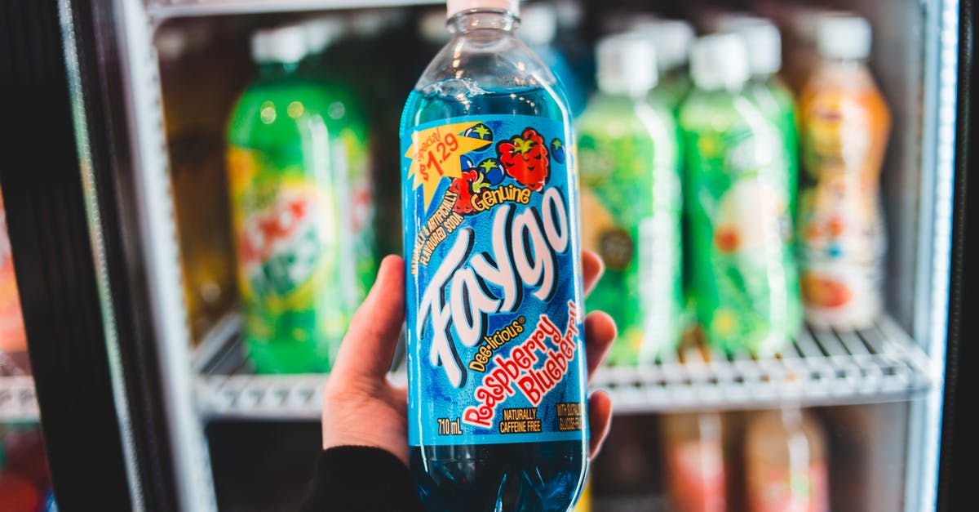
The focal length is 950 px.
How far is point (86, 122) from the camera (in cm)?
61.0
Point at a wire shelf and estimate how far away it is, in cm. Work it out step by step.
Pixel: (628, 385)
Opposite edges: (200, 385), (928, 368)
Span in pixels = sqrt((928 - 200)**2 + (385 - 368)**2) = 728 px
Physical span ~ 54.5 cm
Distance from the camera = focal length * physical span / span in pixels = 950 * 54.5 / 728 = 71.1 cm
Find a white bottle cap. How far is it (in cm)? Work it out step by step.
Pixel: (667, 40)
Opposite edges: (643, 20), (686, 57)
Span in pixels = sqrt((686 - 643)**2 + (57 - 20)**2) = 57 px
Physical span ~ 4.5 cm
Distance from the camera = focal length * physical span / span in pixels = 950 * 4.5 / 57 = 75.0 cm
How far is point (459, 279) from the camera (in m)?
0.515
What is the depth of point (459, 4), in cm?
53.0
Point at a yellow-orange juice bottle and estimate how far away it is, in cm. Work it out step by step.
Pixel: (843, 179)
Opposite edges: (840, 326), (843, 14)
Span in pixels = sqrt((843 - 840)**2 + (326 - 14)**2) = 312 px
Physical span ~ 24.0 cm
Distance from the camera = focal length * physical span / span in pixels = 950 * 24.0 / 312 = 73.1 cm
